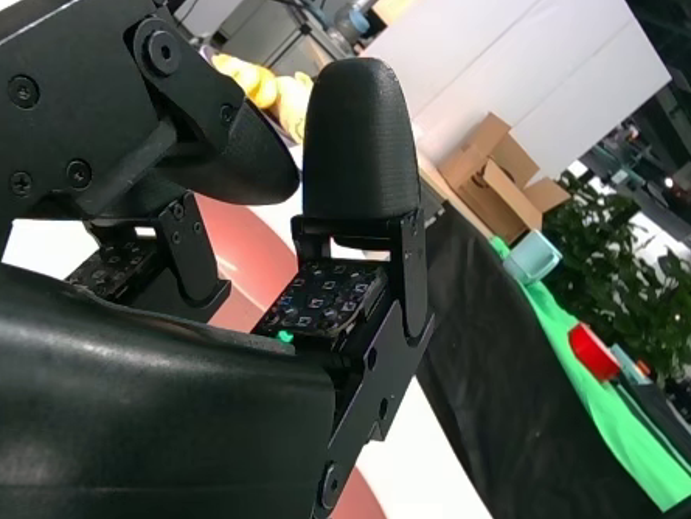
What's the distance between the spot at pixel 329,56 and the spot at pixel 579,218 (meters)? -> about 2.619 meters
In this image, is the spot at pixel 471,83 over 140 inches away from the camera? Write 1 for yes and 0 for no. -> 0
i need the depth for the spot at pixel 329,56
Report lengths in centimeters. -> about 225.3 centimeters
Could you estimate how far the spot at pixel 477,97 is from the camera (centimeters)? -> about 249.1 centimeters
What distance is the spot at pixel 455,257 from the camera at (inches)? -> about 47.4 inches
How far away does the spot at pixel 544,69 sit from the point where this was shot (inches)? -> about 97.7 inches
